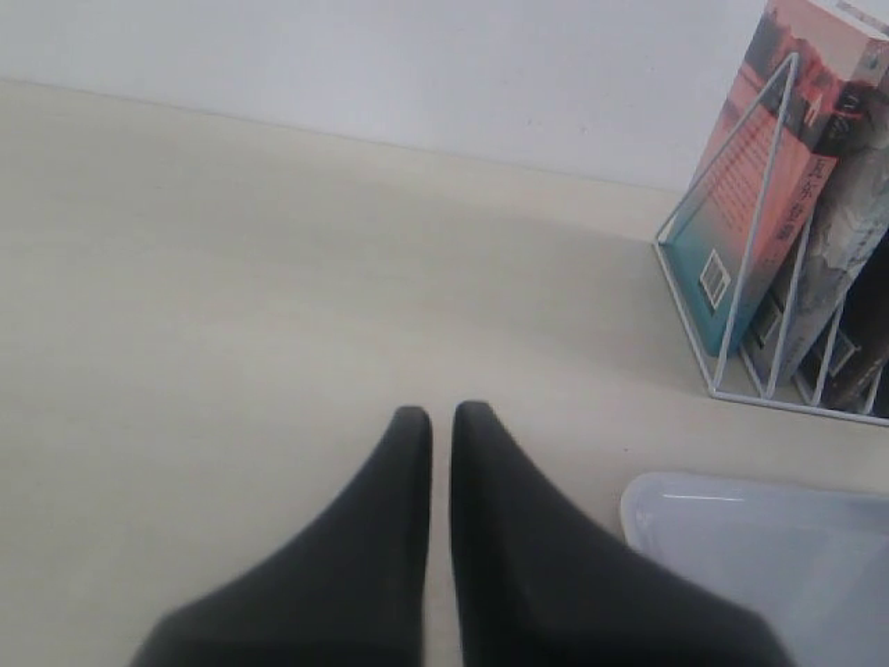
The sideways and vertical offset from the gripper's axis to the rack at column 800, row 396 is 0.23 m right and 0.14 m down.
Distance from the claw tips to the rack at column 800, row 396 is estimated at 0.41 m.
